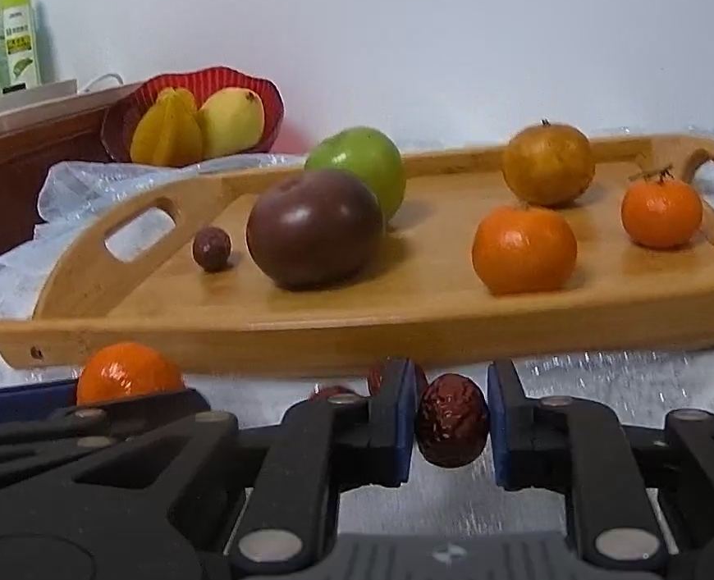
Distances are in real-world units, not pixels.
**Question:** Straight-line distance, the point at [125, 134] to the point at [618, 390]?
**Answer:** approx 639 mm

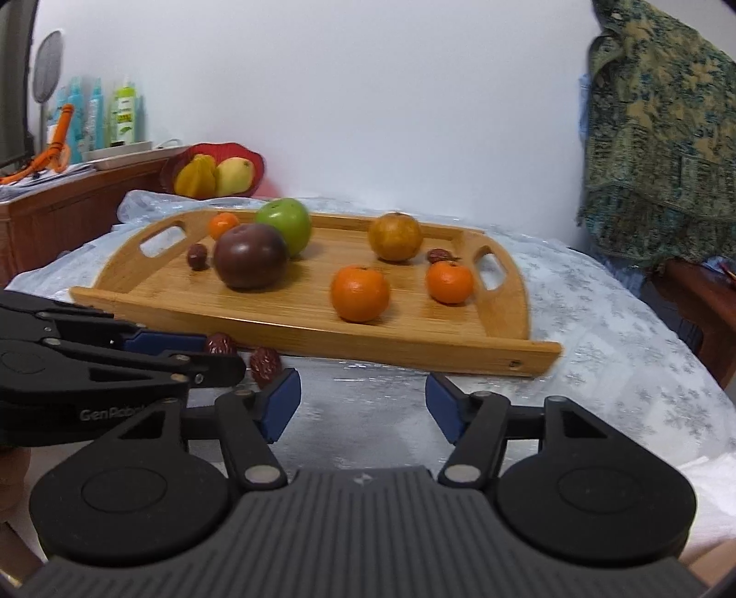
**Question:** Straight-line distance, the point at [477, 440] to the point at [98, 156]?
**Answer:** approx 749 mm

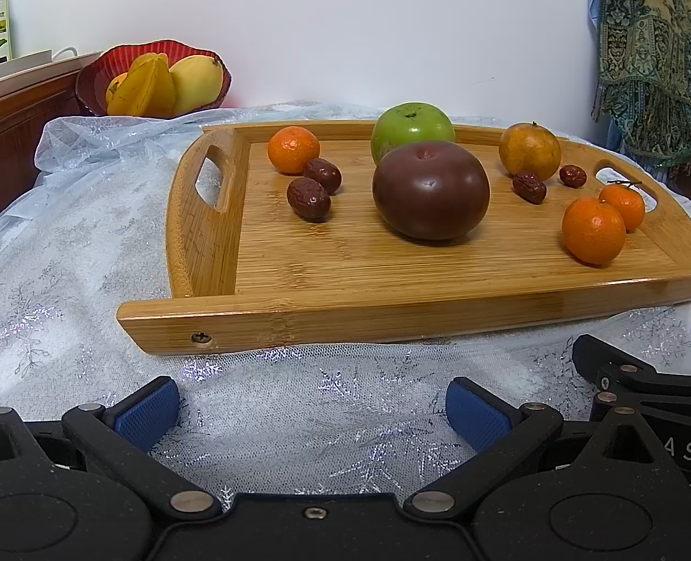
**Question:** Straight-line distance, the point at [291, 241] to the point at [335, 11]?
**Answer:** approx 557 mm

